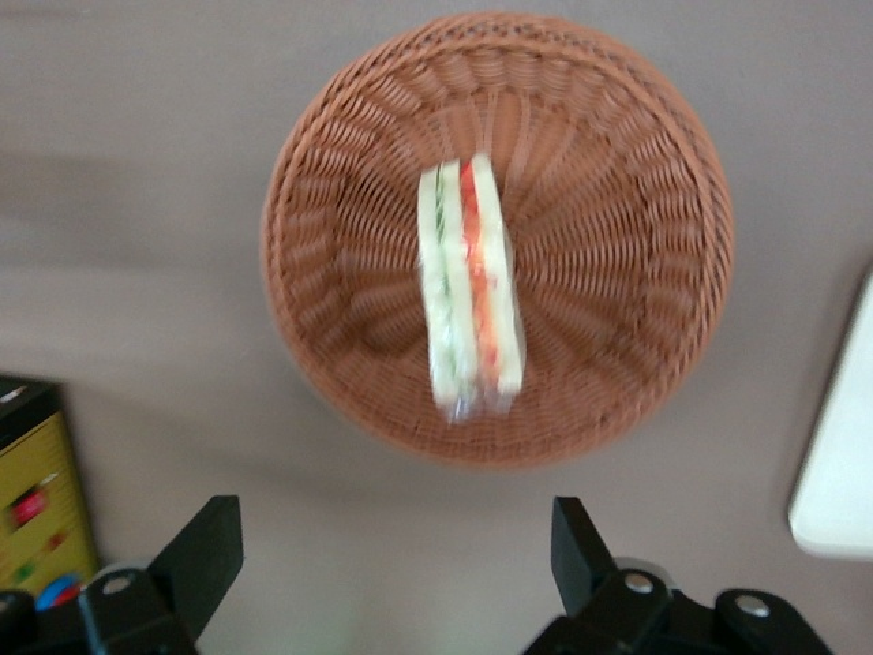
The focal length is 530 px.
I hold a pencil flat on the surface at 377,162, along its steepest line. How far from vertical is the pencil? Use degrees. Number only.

83

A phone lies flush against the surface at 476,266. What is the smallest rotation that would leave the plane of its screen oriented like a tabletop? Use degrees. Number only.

39

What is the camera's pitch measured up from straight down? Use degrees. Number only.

23

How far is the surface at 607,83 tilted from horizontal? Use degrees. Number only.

64

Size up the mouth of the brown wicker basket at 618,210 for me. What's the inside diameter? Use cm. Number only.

27.1

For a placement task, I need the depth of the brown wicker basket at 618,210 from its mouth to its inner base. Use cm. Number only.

5.0

